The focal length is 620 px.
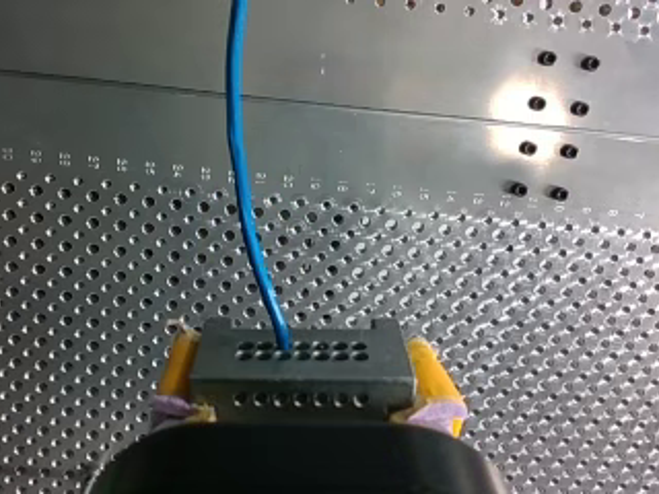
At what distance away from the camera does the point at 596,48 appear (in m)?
0.436

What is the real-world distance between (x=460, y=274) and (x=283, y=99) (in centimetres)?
18.6

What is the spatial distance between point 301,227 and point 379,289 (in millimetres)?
77

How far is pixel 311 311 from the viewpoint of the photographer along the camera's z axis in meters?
0.478

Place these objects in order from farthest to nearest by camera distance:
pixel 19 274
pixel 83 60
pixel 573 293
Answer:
1. pixel 573 293
2. pixel 19 274
3. pixel 83 60

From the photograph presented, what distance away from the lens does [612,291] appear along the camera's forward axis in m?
0.489

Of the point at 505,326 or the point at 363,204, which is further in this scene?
the point at 505,326

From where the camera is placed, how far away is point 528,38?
43.1 centimetres

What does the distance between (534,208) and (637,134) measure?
0.085m

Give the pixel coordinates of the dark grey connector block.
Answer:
(299, 361)

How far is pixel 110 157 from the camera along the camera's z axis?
43.6cm

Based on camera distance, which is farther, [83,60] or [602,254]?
[602,254]

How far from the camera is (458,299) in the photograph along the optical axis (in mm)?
483

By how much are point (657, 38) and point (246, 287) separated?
335mm

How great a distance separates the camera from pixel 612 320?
1.633 ft

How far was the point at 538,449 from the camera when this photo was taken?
526 millimetres

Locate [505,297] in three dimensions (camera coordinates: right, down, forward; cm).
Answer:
(13.5, 3.9, 48.5)

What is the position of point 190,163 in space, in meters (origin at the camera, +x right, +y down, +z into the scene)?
(-0.100, -0.060, 0.441)
